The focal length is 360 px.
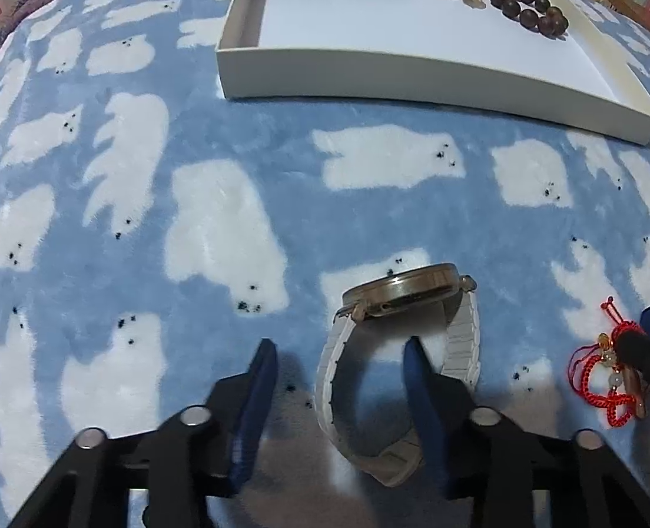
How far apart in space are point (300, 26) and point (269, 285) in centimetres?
19.1

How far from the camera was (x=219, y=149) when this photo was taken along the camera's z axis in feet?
0.561

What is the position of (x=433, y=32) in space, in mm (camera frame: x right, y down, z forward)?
(80, -176, 227)

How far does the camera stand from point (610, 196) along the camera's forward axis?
0.178 meters

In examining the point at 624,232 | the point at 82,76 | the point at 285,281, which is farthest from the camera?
the point at 82,76

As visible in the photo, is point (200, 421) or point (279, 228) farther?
point (279, 228)

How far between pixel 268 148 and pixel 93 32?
229 millimetres

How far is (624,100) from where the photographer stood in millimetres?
216

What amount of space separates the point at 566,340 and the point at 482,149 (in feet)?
0.364

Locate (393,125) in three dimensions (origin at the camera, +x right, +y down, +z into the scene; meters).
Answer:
(0.036, -0.074, 0.183)

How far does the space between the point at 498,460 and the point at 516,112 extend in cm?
20.5

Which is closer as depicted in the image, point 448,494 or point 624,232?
point 448,494

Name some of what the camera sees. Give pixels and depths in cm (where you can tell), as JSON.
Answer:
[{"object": "brown bead bracelet", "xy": [528, 9]}, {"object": "pale strap", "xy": [461, 342], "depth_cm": 12.9}, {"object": "white tray", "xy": [425, 65], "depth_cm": 16.4}]

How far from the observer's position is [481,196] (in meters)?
0.169

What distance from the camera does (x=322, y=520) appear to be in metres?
0.111

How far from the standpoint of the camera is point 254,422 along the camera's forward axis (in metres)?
0.086

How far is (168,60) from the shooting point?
199 millimetres

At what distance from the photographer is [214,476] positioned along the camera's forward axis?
6.4cm
